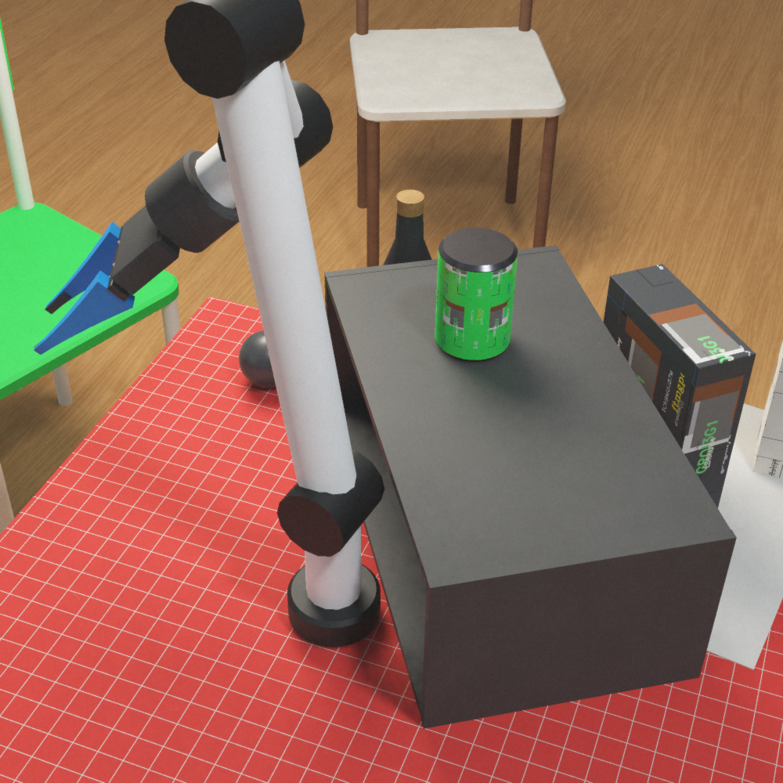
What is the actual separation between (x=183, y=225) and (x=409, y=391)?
26.5cm

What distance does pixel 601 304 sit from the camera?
111.15 inches

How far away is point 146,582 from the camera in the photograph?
120.9cm

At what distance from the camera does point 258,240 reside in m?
0.917

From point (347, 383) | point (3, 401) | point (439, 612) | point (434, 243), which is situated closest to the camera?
point (439, 612)

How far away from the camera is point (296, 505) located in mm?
1055

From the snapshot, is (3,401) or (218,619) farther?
(3,401)

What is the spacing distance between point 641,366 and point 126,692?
0.578 metres

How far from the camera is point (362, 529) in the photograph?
126.8cm

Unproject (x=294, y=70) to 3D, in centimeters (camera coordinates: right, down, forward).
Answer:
(-29.8, -98.4, 378.2)

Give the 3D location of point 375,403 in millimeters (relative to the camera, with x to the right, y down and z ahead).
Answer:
(-15, 11, 1142)

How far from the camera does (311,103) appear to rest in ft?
3.327

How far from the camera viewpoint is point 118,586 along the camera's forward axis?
120.5 centimetres

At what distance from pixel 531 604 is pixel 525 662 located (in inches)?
2.91

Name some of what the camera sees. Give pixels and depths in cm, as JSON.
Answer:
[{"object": "can", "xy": [475, 294], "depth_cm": 113.9}]

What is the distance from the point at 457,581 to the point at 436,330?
31.0 cm

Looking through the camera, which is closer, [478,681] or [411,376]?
[478,681]

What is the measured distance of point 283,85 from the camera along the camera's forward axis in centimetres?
87.3
